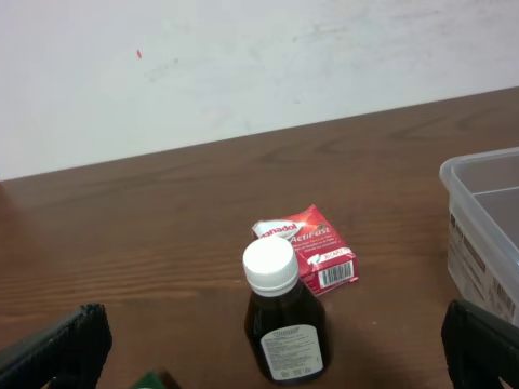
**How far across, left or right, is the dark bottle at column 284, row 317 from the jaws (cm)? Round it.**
right 1 cm

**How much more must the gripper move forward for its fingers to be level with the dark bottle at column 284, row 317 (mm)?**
roughly 83 mm

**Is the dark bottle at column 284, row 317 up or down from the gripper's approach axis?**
down

